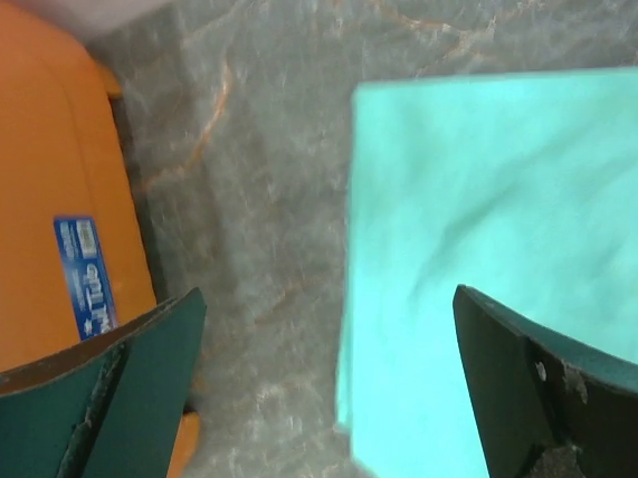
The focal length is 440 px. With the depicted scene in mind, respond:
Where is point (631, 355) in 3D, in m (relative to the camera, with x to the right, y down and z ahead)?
(0.162, 0.061, 0.219)

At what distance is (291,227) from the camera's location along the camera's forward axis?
0.28 metres

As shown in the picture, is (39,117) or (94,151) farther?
(94,151)

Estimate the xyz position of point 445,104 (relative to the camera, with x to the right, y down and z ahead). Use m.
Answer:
(0.071, -0.076, 0.246)

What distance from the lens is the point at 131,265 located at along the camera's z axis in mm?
279

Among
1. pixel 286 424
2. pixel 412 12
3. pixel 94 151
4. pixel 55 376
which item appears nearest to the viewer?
pixel 55 376

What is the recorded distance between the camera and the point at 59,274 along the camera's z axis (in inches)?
8.85

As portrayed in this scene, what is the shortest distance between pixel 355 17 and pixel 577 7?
0.12m

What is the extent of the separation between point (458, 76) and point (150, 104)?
212 mm

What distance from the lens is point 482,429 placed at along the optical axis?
0.12 metres

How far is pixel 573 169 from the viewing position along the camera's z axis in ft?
0.73

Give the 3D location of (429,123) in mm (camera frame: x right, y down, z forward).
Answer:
(63, -66, 249)

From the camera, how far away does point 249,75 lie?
28.8 centimetres

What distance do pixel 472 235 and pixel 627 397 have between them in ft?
0.63

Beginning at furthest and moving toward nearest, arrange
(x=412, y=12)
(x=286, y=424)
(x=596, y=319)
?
(x=286, y=424)
(x=412, y=12)
(x=596, y=319)

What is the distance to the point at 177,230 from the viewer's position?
314mm

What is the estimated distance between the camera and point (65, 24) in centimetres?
31.4

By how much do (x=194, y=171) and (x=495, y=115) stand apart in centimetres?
19.6

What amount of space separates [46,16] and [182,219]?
165 mm

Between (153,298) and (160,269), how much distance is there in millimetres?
33

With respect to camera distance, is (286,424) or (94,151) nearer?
(94,151)

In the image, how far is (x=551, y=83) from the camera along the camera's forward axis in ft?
0.74
